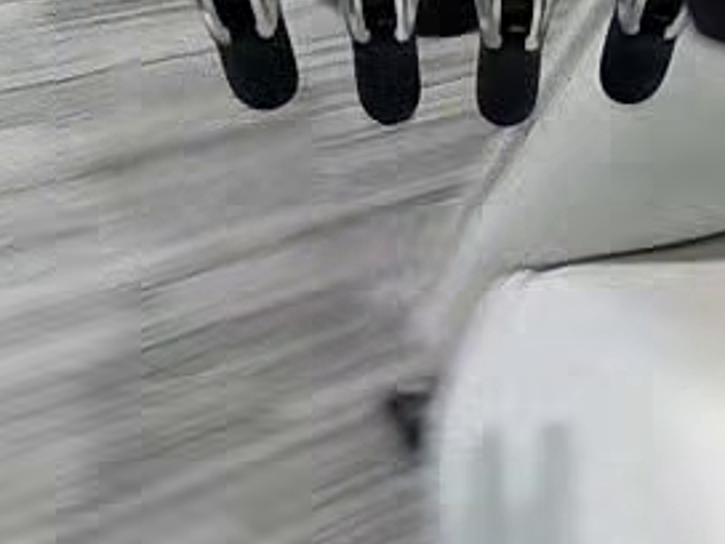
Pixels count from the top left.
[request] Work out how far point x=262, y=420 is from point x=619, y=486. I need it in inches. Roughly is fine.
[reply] 14 in
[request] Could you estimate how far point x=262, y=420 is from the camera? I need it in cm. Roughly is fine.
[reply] 61 cm
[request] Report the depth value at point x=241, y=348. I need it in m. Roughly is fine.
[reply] 0.63 m
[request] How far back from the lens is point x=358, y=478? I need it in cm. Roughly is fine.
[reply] 60 cm
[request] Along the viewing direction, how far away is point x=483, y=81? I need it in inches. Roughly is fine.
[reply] 8 in
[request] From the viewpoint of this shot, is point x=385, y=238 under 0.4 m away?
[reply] no
